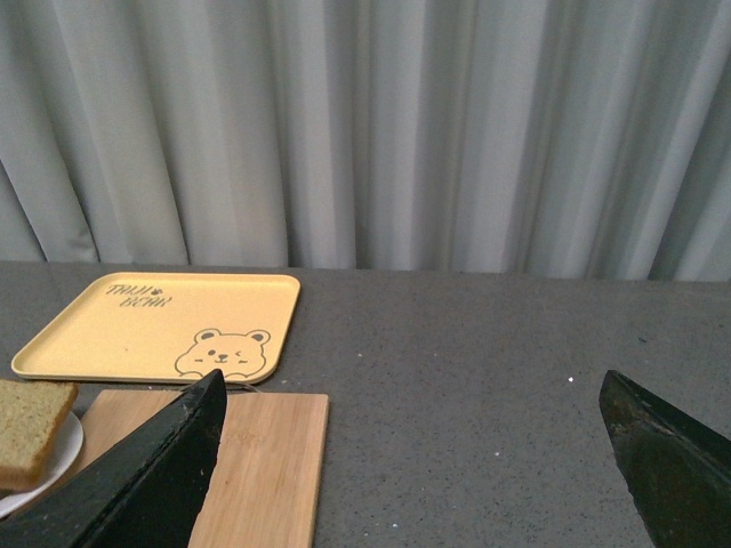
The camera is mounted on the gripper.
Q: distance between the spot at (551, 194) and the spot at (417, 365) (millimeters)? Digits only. 360
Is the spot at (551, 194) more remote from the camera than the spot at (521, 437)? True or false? True
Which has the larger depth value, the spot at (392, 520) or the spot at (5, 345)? spot at (5, 345)
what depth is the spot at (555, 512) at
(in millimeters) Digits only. 370
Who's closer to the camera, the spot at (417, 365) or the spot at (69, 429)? spot at (69, 429)
